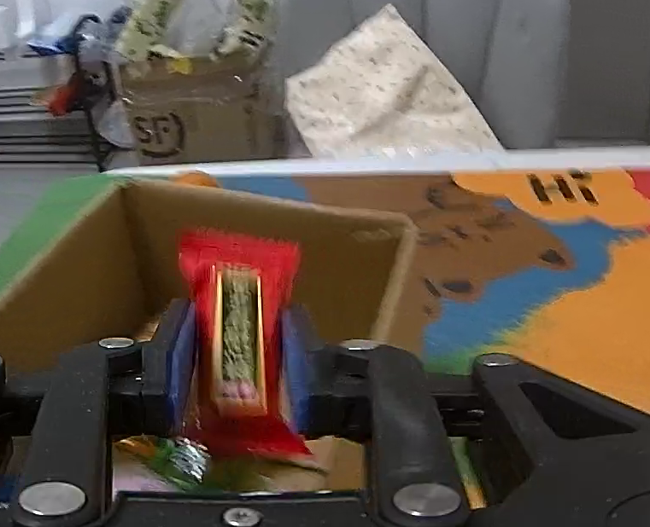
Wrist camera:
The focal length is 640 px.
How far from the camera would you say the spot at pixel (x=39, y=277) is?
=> about 265 millimetres
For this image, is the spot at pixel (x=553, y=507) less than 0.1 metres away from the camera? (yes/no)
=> yes
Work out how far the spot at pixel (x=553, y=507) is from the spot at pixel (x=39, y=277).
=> about 254 millimetres
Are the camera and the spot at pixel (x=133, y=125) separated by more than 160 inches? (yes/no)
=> no
